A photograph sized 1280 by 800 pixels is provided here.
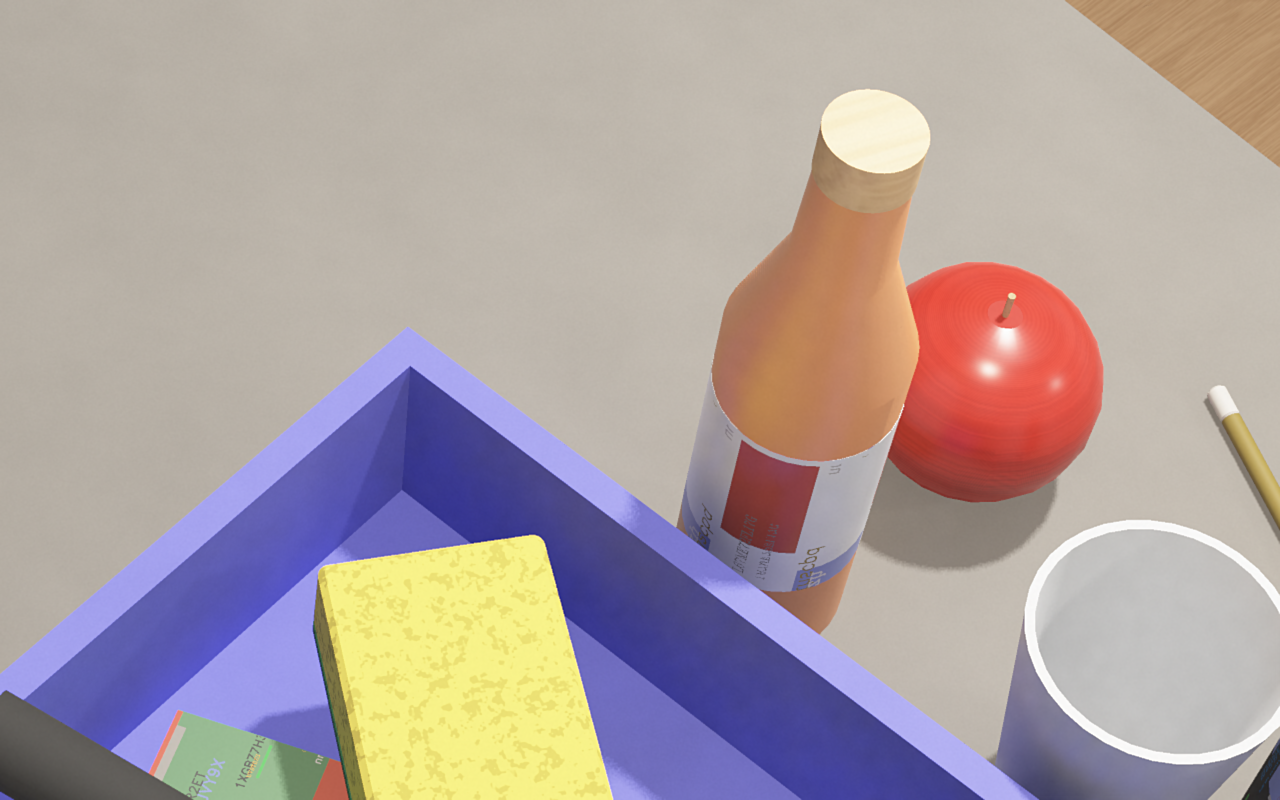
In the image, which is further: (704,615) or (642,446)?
(642,446)

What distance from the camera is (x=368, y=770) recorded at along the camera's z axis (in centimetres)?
78.6

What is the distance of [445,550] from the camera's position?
2.724 ft

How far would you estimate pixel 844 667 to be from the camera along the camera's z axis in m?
0.82

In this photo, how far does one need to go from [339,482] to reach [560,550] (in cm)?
7.5

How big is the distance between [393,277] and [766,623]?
0.758ft

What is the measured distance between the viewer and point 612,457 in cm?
95.1

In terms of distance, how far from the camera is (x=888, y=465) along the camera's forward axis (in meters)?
0.96

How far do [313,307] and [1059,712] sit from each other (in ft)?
1.07

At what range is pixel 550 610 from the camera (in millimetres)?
824

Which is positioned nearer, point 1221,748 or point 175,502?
point 1221,748

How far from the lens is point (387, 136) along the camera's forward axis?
40.36 inches

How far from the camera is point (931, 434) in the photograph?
908 mm

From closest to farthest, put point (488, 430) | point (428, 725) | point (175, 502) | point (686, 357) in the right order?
point (428, 725)
point (488, 430)
point (175, 502)
point (686, 357)

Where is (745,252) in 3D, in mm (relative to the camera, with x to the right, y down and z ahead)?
(39, -55, 1011)

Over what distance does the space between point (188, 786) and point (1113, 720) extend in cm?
30.2

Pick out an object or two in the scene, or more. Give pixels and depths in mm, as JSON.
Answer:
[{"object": "bottle", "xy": [813, 369], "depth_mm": 791}]

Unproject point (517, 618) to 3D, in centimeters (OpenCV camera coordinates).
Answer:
(-3.7, 6.6, 82.1)
